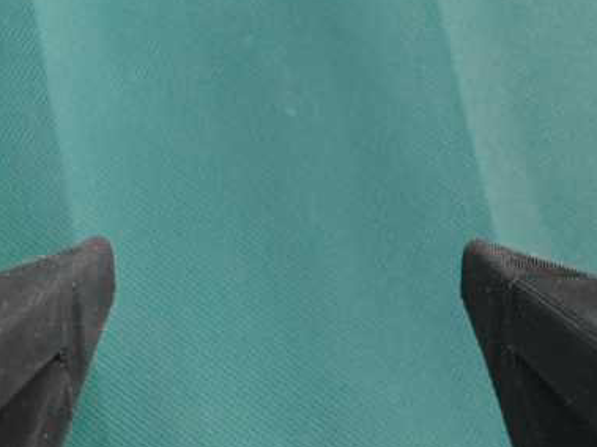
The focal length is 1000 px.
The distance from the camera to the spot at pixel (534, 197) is 25.3cm.
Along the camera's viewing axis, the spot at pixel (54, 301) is 13.6cm out.
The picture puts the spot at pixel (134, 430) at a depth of 24.8cm.
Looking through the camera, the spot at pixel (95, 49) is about 26.6cm away.
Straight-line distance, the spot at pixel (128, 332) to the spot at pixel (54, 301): 11.8cm.
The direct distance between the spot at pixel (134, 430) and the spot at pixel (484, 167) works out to 11.0cm.
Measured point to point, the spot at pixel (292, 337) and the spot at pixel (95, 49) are 9.3cm apart.
